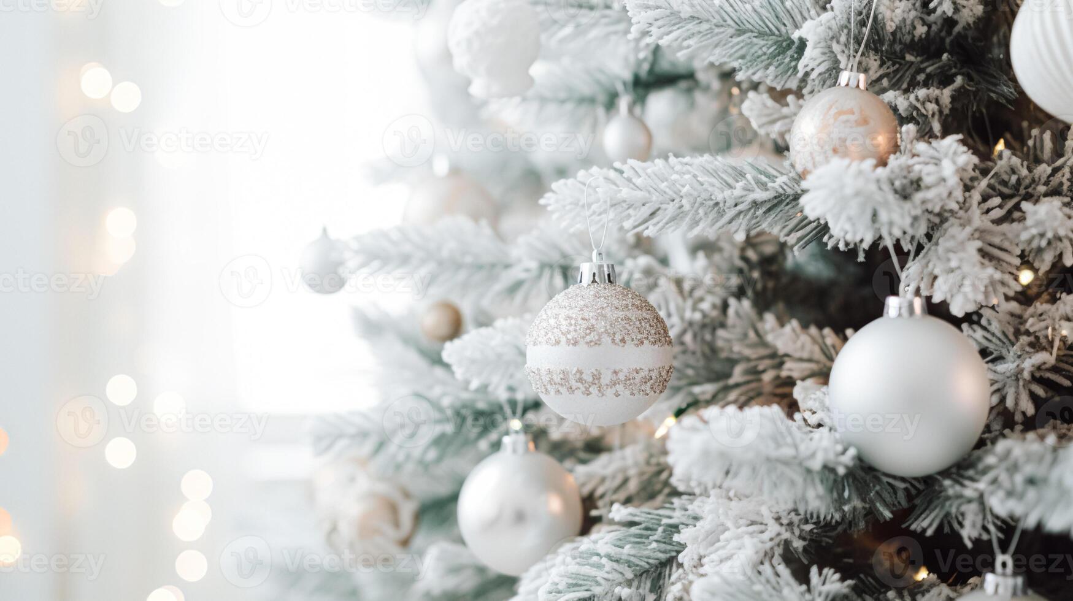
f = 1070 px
the flocked pine branch at (691, 199) vs the point at (820, 193) closest:
the point at (820, 193)
the blurred gold ornament at (843, 127) distance from the flocked pine branch at (691, 199):
7 centimetres
the blurred gold ornament at (843, 127) distance to camera:
45 centimetres
d(the small white bauble at (910, 390), the point at (1061, 157)):
15 centimetres
the point at (876, 127) z distance from camera:
45 centimetres
which nearer the point at (607, 204) or the small white bauble at (910, 390):
the small white bauble at (910, 390)
